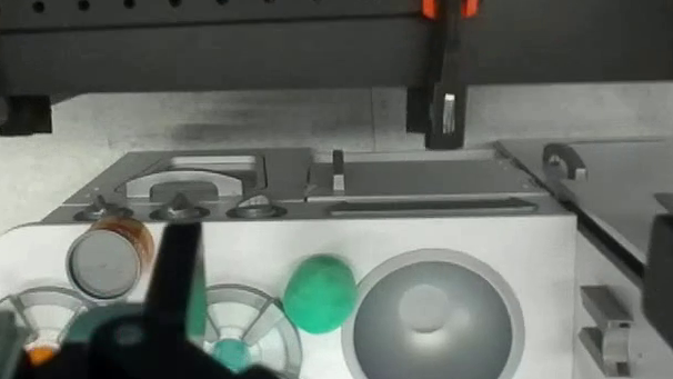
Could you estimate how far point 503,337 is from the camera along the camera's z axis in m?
0.758

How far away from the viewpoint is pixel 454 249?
2.440 feet

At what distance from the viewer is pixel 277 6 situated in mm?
445

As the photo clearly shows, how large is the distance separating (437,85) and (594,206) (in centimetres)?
34.8

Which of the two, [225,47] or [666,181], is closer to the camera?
[225,47]

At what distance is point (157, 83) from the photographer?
0.461m

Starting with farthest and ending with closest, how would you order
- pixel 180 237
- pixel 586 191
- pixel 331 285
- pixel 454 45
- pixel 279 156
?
pixel 279 156 > pixel 586 191 > pixel 331 285 > pixel 454 45 > pixel 180 237

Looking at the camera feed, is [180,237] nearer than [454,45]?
Yes

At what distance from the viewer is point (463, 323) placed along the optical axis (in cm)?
76.6

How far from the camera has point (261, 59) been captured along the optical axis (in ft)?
1.494

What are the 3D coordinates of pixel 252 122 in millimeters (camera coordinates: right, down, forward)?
(-124, -99, 1194)

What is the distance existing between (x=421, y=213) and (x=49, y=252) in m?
0.348

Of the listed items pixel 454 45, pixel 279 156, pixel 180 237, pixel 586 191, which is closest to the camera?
pixel 180 237

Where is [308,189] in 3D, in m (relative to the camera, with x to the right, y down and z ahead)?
(-0.030, 0.000, 0.856)

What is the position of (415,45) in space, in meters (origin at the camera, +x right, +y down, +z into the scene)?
(0.043, -0.080, 0.450)

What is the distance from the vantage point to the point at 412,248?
0.745 metres

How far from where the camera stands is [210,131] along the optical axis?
1197 mm

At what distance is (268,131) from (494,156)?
34.8 centimetres

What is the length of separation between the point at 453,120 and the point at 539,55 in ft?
0.204

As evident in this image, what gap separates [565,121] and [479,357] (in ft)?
1.585

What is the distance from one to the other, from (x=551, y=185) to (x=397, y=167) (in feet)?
0.629

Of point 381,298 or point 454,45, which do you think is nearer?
point 454,45

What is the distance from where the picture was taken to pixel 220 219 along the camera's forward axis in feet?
2.473
